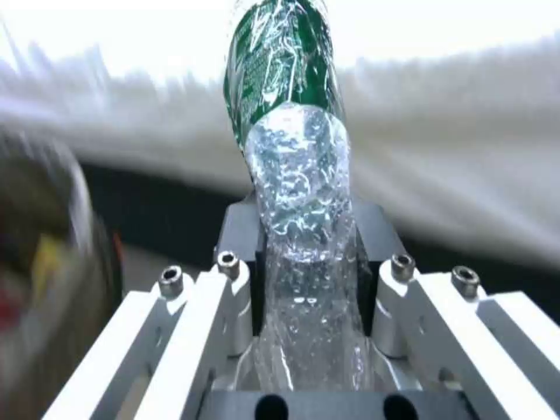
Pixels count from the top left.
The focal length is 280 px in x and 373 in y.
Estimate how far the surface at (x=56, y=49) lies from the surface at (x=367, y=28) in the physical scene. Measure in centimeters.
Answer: approx. 43.4 centimeters
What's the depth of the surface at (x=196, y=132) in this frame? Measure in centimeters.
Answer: approx. 41.7 centimeters
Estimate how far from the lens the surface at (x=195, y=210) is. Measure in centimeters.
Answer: approx. 49.8 centimeters
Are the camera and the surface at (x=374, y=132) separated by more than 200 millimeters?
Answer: yes
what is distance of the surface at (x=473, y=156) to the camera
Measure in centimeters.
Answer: approx. 35.2 centimeters
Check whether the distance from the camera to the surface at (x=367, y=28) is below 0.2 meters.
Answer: no
